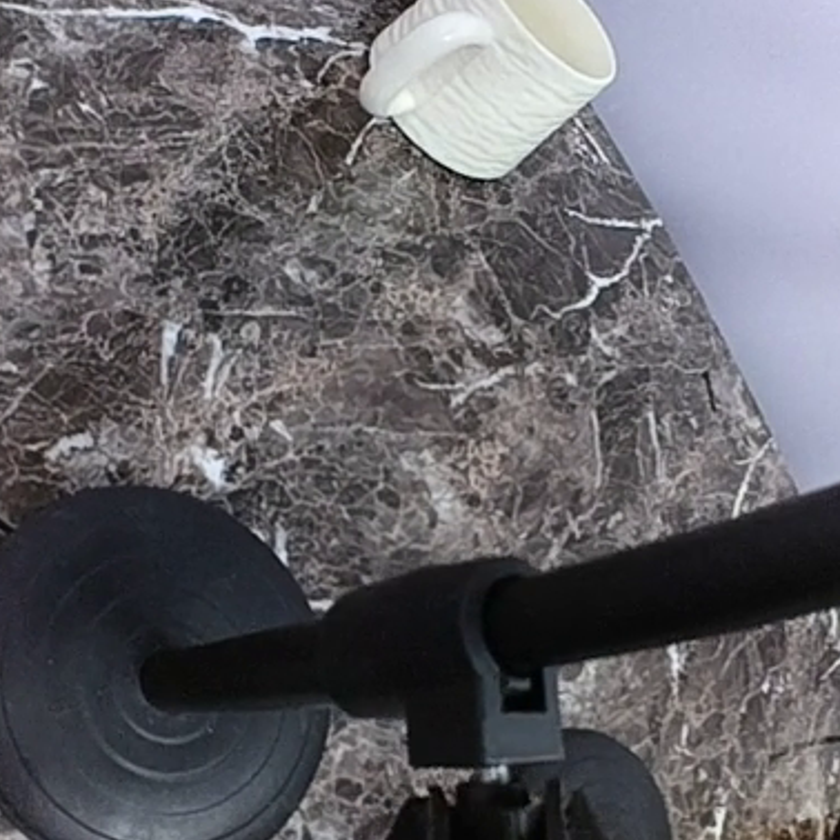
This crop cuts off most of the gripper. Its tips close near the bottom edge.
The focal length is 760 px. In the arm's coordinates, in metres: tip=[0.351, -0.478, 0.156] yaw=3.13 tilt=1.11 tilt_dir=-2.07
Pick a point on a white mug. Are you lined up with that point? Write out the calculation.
White mug: pixel (496, 56)
Where the gripper would land, going straight down: (187, 797)
Gap right in the image ≈ 0.066 m
Gap up in the image ≈ 0.293 m
Image right, in the arm's axes = (cos(yaw), sin(yaw)) = (cos(3.13), sin(3.13)) = (-1.000, 0.012)
Image up, in the arm's axes = (-sin(yaw), cos(yaw)) = (-0.012, -1.000)
Move = gap right × image right + gap up × image up = 0.066 × (-1.000, 0.012) + 0.293 × (-0.012, -1.000) = (-0.070, -0.292) m
Target = tip + move = (0.351, -0.478) + (-0.070, -0.292) = (0.281, -0.770) m
Distance to move = √((-0.070)² + (-0.292)²) = 0.300 m
Lined up (within 0.02 m)? 0.300 ≥ 0.02, so no
